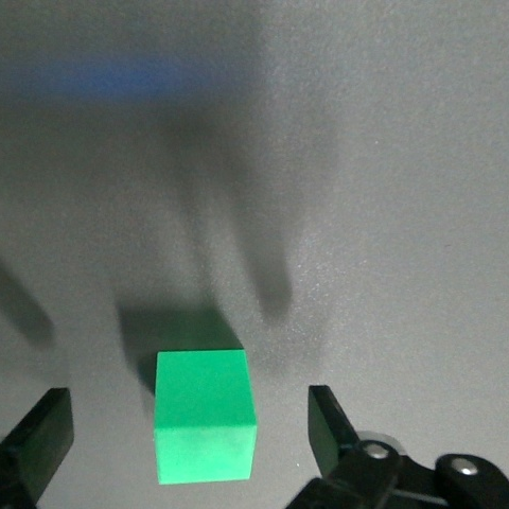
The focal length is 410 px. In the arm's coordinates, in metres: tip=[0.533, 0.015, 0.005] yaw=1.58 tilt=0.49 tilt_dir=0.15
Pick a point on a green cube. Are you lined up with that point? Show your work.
Green cube: pixel (204, 416)
Spot straight below the gripper: (191, 414)
Offset right in the image ≈ 0.005 m
Offset up in the image ≈ 0.023 m
Image right, in the arm's axes = (cos(yaw), sin(yaw)) = (cos(1.58), sin(1.58)) = (-0.009, 1.000)
Image up, in the arm's axes = (-sin(yaw), cos(yaw)) = (-1.000, -0.009)
Move = offset right × image right + offset up × image up = 0.005 × (-0.009, 1.000) + 0.023 × (-1.000, -0.009) = (-0.023, 0.005) m
Target = tip + move = (0.533, 0.015) + (-0.023, 0.005) = (0.510, 0.020) m
Distance to move = √((-0.023)² + 0.005²) = 0.024 m
Lined up (within 0.02 m)? 0.024 ≥ 0.02, so no
